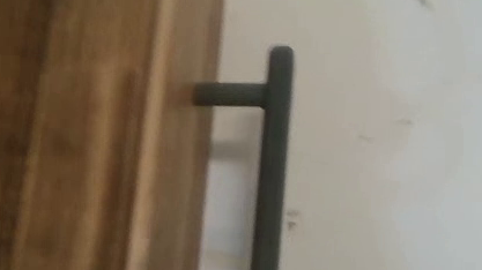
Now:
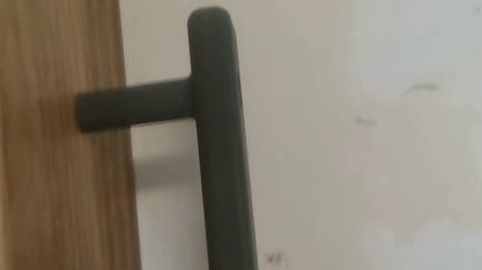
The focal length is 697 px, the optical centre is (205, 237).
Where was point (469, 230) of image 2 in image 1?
[420, 213]
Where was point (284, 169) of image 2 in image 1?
[310, 160]
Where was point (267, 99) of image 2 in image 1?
[306, 115]
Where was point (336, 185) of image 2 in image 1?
[341, 174]
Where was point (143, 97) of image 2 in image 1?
[234, 92]
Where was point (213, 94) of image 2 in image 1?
[277, 95]
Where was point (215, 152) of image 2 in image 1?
[273, 128]
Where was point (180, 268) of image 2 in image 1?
[231, 213]
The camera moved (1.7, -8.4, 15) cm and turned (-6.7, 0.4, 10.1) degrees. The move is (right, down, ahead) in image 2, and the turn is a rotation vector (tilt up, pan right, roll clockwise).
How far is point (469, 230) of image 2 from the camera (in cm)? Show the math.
Match in image 1: (420, 213)
Lens distortion: small
With the camera's turn undone = (420, 213) rotated by (6.7, -0.4, -10.1) degrees = (403, 94)
Disparity in y = 94 - 230 = -136 px
Pixels from centre = 94 - 237 = -143 px
Depth = (focal length * move down - pixels from centre * move ahead) / disparity = (697 * (-8.4) - (-143) * 15) / (-136) = (-5854.8 - (-2145)) / (-136) = -3709.8 / (-136) = 27.3 cm
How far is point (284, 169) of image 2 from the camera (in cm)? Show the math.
Match in image 1: (310, 160)
Lens distortion: small
With the camera's turn undone = (310, 160) rotated by (6.7, -0.4, -10.1) degrees = (285, 59)
Disparity in y = 59 - 169 = -110 px
Pixels from centre = 59 - 237 = -178 px
Depth = (focal length * move down - pixels from centre * move ahead) / disparity = (697 * (-8.4) - (-178) * 15) / (-110) = (-5854.8 - (-2670)) / (-110) = -3184.8 / (-110) = 29.0 cm
